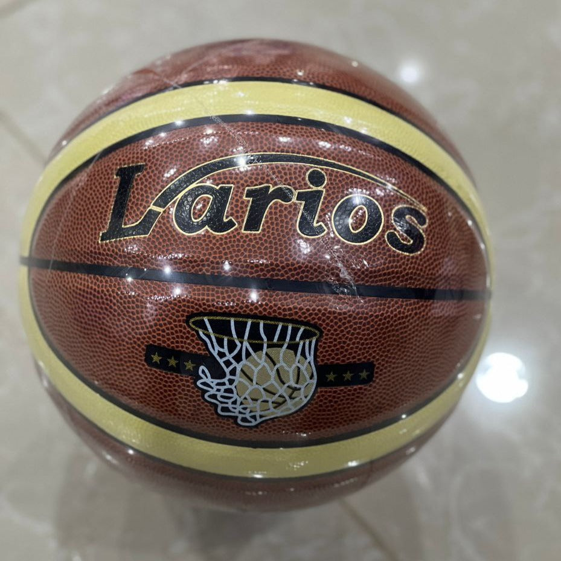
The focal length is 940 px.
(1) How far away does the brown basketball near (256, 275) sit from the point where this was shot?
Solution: 452 mm
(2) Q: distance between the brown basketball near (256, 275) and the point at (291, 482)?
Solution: 123 mm
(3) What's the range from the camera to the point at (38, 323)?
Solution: 514 mm
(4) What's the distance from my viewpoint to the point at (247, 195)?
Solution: 458 mm
